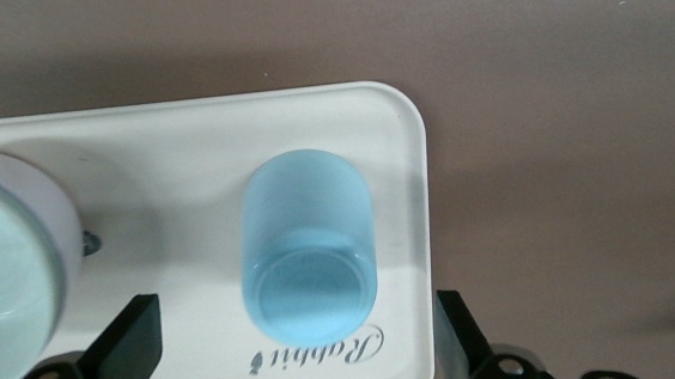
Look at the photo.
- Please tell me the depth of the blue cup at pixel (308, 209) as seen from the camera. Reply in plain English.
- Along the camera's viewing axis, the blue cup at pixel (308, 209) is 203 mm out.
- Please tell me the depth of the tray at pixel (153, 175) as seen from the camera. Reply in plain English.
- Along the camera's viewing axis, the tray at pixel (153, 175) is 255 mm out.
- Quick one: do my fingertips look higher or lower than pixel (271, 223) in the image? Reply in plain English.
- In the image, the fingertips appear lower than pixel (271, 223).
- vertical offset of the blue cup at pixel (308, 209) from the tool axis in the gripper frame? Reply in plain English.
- In the eye-in-hand camera, the up/down gap between the gripper's aim and the blue cup at pixel (308, 209) is 22 mm up.
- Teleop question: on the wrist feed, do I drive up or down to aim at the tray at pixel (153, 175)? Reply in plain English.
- To point straight at the tray at pixel (153, 175), the robot's hand shifts in its camera picture up.
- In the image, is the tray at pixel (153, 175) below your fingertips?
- No.
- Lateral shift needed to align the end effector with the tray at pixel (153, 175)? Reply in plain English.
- The left-right offset of the tray at pixel (153, 175) with respect to the end effector is 86 mm left.
